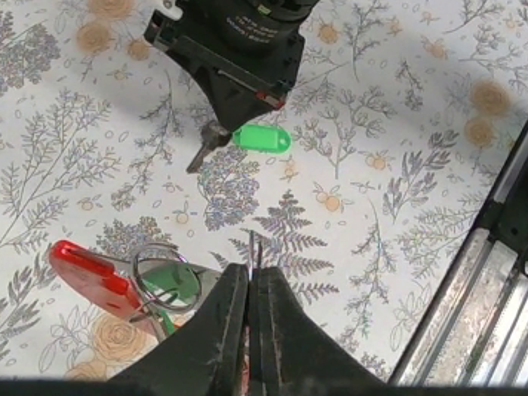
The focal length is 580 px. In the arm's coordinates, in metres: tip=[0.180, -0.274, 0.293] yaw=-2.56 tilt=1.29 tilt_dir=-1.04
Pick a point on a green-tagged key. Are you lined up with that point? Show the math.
Green-tagged key: pixel (267, 138)
Where the gripper would land, going straight down: (180, 387)
Gap right in the picture ≈ 0.060 m
Gap up in the picture ≈ 0.199 m
Picture right, in the arm's axes = (cos(yaw), sin(yaw)) = (cos(-2.56), sin(-2.56)) = (-0.836, -0.549)
Picture up, in the arm's axes = (-sin(yaw), cos(yaw)) = (0.549, -0.836)
Move = gap right × picture right + gap up × picture up = 0.060 × (-0.836, -0.549) + 0.199 × (0.549, -0.836) = (0.059, -0.199) m
Goal = tip + move = (0.180, -0.274) + (0.059, -0.199) = (0.239, -0.473) m
Length of the move = √(0.059² + (-0.199)²) = 0.208 m
Lined up (within 0.02 m)? 0.208 ≥ 0.02, so no
